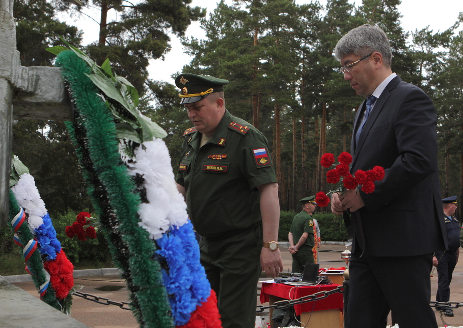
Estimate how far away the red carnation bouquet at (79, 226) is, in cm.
230.1
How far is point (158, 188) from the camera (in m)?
1.584
